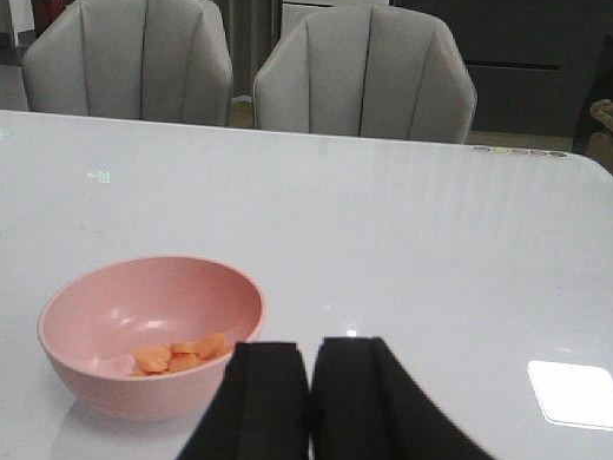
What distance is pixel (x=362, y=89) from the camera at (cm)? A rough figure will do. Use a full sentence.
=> In camera coordinates, pixel (x=362, y=89) has a depth of 134 centimeters.
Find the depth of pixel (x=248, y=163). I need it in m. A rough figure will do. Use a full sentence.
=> The estimated depth of pixel (x=248, y=163) from the camera is 0.78 meters.
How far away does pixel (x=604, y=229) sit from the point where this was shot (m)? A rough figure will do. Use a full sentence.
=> Relative to the camera, pixel (x=604, y=229) sits at a depth of 0.66 meters.
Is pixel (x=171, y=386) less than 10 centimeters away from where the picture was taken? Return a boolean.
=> False
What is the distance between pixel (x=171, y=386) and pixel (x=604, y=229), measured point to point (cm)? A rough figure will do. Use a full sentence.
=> The straight-line distance between pixel (x=171, y=386) and pixel (x=604, y=229) is 54 centimeters.
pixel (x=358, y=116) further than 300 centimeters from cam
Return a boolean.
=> False
